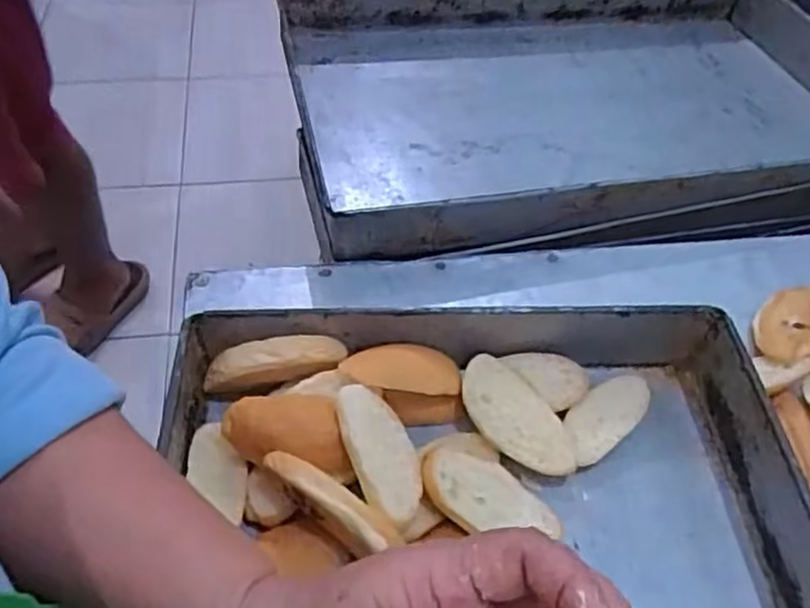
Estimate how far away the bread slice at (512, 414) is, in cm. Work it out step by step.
Edges: (465, 368), (571, 474)
Real span ≈ 9.8 cm
Span in the image = √((571 − 465)² + (474 − 368)²) = 150 px
Focal length ≈ 690 px
Depth = focal length × real span ÷ span in the image = 690 × 9.8 ÷ 150 = 45.1 cm
